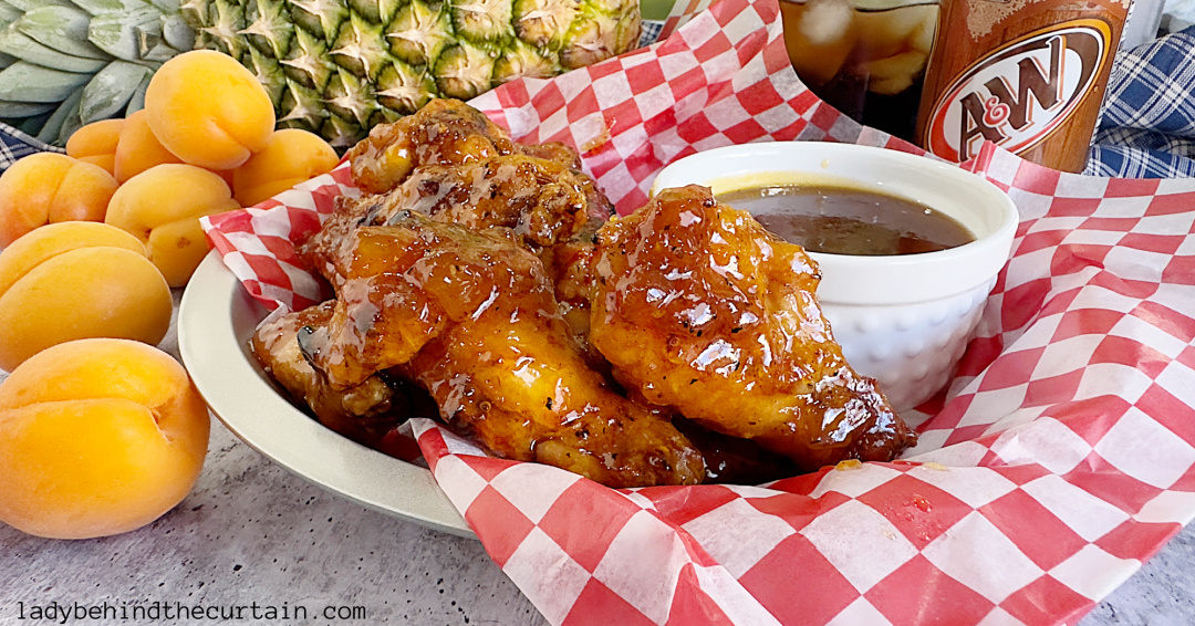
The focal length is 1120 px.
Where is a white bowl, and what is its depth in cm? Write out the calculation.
Location: (884, 292)
Endpoints: (741, 145), (974, 327)
Apparent size = sqrt((974 - 741)^2 + (327 - 145)^2) = 296 px
True size ≈ 7.8 cm
Distance = focal length * true size / apparent size = 1120 * 7.8 / 296 = 29.5 cm
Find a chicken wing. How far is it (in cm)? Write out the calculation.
Location: (487, 352)
Endpoints: (318, 237), (698, 480)
Apparent size = sqrt((698 - 318)^2 + (480 - 237)^2) = 451 px
True size ≈ 9.6 cm
Distance = focal length * true size / apparent size = 1120 * 9.6 / 451 = 23.8 cm
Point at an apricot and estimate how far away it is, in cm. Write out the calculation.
Location: (169, 214)
Endpoints: (166, 281), (179, 164)
Apparent size = sqrt((179 - 166)^2 + (281 - 164)^2) = 118 px
True size ≈ 3.9 cm
Distance = focal length * true size / apparent size = 1120 * 3.9 / 118 = 37.0 cm
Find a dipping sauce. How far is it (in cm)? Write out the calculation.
Location: (849, 220)
Endpoints: (717, 196), (973, 239)
Apparent size = sqrt((973 - 717)^2 + (239 - 196)^2) = 260 px
True size ≈ 7.2 cm
Distance = focal length * true size / apparent size = 1120 * 7.2 / 260 = 31.0 cm
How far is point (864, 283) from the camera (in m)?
0.276
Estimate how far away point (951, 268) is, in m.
0.278
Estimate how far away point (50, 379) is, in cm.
25.4
